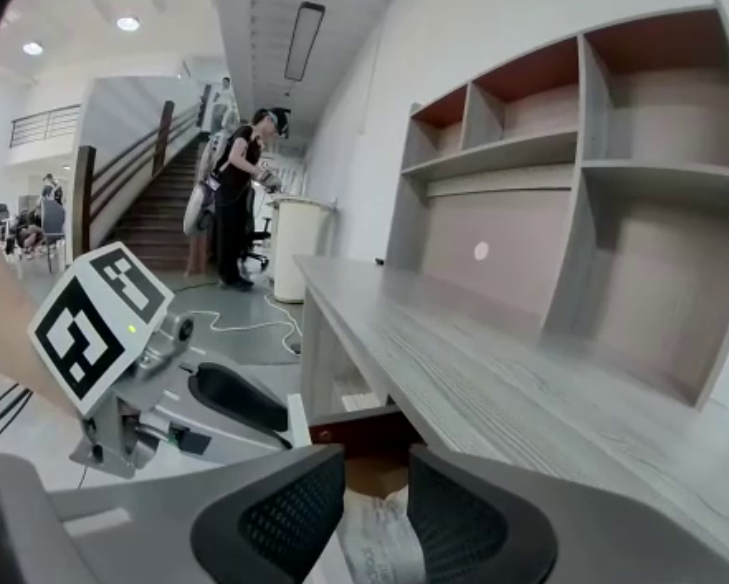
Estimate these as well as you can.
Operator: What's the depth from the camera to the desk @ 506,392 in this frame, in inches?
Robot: 5.7in from the camera.
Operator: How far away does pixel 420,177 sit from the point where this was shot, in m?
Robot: I'd say 0.833m.
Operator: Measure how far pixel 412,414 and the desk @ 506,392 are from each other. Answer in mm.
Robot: approx 75mm
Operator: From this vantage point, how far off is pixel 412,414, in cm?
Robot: I'd estimate 12.2cm.
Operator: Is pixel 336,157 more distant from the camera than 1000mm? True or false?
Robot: True.
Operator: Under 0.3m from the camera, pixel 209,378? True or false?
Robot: True.
